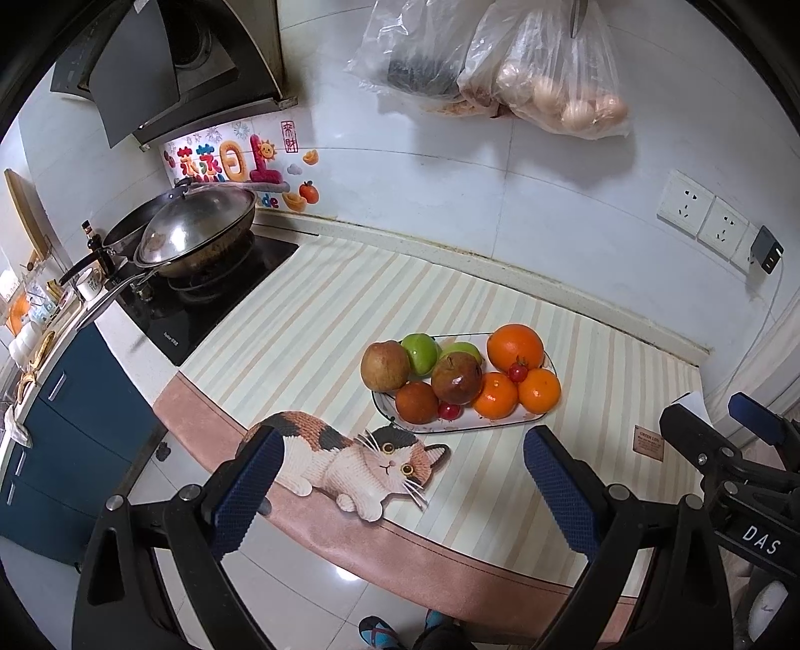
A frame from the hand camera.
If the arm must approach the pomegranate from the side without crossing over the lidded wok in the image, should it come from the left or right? right
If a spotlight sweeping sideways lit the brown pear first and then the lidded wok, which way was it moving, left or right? left
